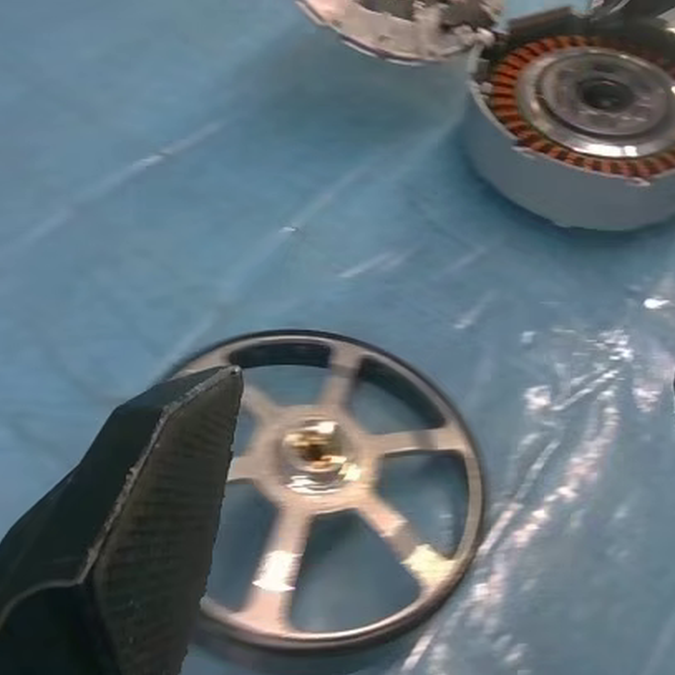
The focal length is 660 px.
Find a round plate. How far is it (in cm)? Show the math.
Position in the image: (309, 456)
Edge pixels: (320, 332), (352, 648)
Size in pixels = sqrt((352 - 320)^2 + (648 - 332)^2) = 318 px
Physical size ≈ 8.0 cm
Distance from the camera = focal length * physical size / size in pixels = 660 * 8.0 / 318 = 16.6 cm
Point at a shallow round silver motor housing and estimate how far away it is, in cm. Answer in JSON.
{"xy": [604, 126], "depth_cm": 21.1}
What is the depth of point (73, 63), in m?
0.276
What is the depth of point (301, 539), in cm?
15.6
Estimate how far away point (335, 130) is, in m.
0.249
